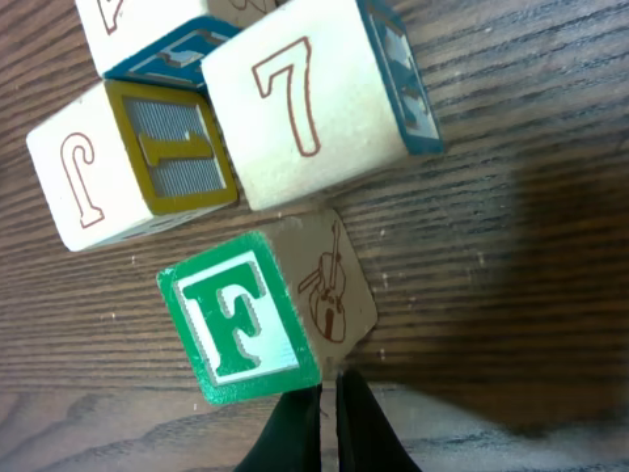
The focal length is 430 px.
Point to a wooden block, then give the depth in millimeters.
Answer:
(218, 171), 110 millimeters

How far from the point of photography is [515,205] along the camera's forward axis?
0.083 m

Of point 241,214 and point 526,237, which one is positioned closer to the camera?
point 526,237

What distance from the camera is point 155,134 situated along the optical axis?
0.315 ft

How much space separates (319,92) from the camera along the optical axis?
6.6 centimetres

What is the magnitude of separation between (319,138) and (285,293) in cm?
2.7

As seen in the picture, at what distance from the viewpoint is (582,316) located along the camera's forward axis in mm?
81

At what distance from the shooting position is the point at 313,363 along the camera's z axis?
0.248ft

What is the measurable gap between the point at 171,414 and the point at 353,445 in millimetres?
101

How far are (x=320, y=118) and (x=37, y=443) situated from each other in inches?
7.94

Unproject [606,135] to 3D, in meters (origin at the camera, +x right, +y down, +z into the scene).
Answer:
(0.053, -0.018, 0.074)

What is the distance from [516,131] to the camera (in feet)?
0.264

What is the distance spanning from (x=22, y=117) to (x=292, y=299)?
5.24 inches

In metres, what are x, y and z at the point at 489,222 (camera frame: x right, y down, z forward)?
(0.036, -0.003, 0.086)

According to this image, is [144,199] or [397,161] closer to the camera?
[397,161]

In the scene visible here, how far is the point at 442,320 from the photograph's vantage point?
0.095 m

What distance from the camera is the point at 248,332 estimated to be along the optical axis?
0.259ft
